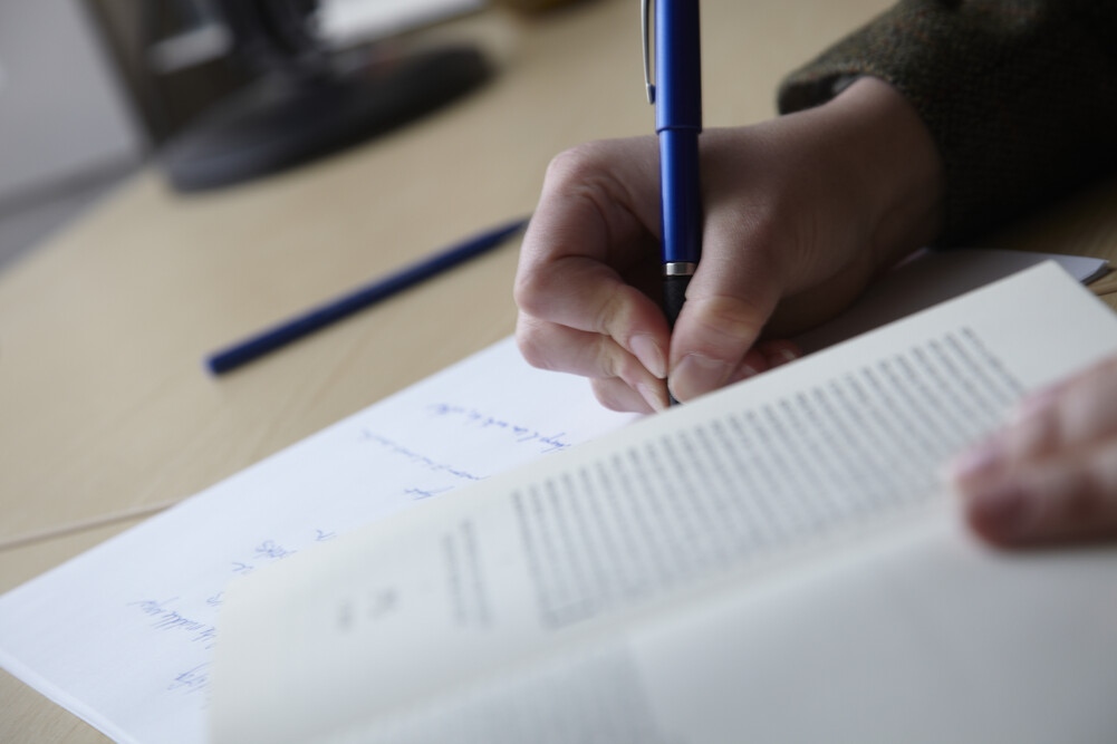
**Across, is the blue pencil at (357,299) bigger than 2 centimeters? Write 1 for yes and 0 for no.**
0

**How much distance separates the camera from the blue pencil at (357,299) in cm? Roughly is fine. Reply in plain English.**
It's 56 centimeters away.

**How far does the monitor stand at (313,116) extend at its longest in cm? Roughly is fine. Reply in plain English.**
It's 20 centimeters long.

